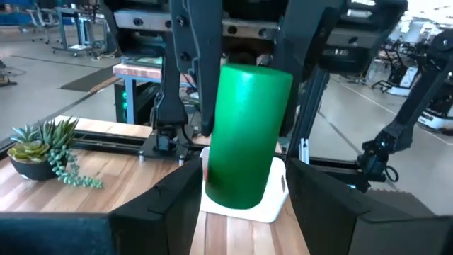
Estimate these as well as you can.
I need to know whether the green cylinder block seen at column 253, row 86 is less than 10 cm from the hand's fingertips. (yes/no)
Yes.
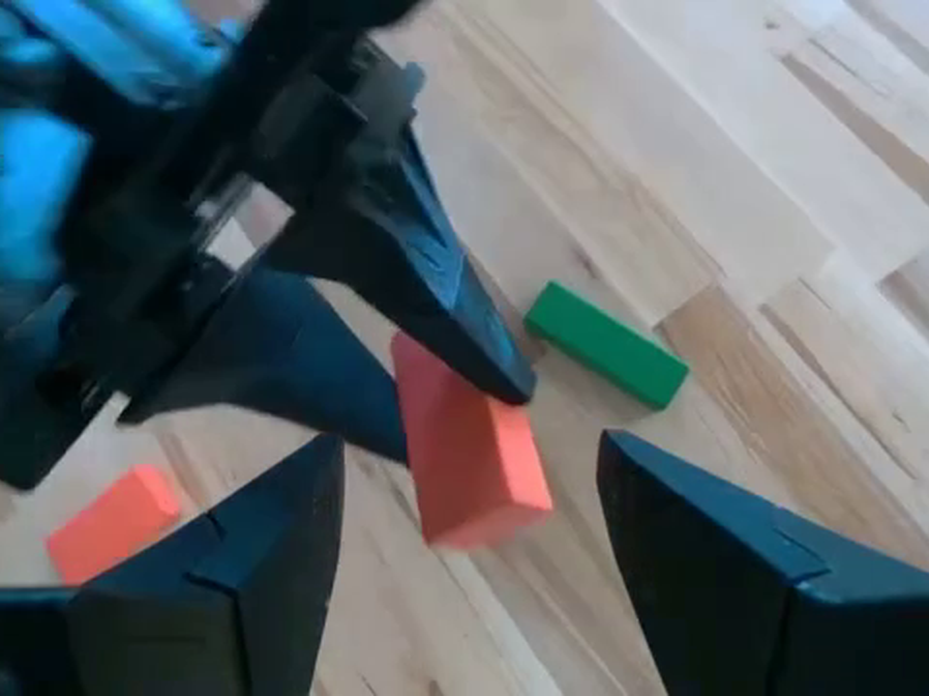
I need to know whether the green block seen at column 614, row 350 is less than 31 cm from the hand's fingertips. (yes/no)
Yes.
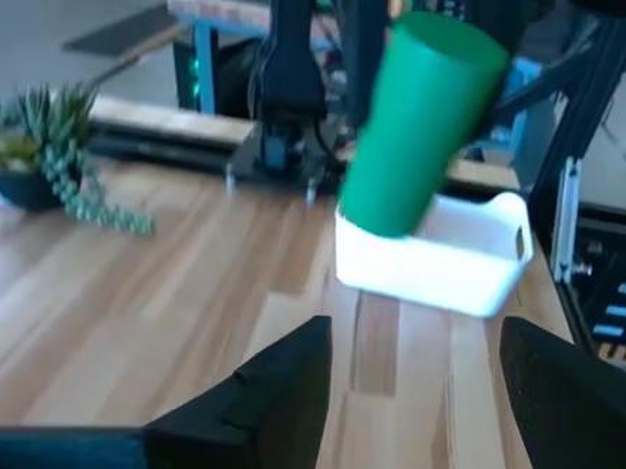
I need to know whether the green cylinder block seen at column 444, row 66 is less than 3.9 cm from the hand's fingertips. (yes/no)
No.
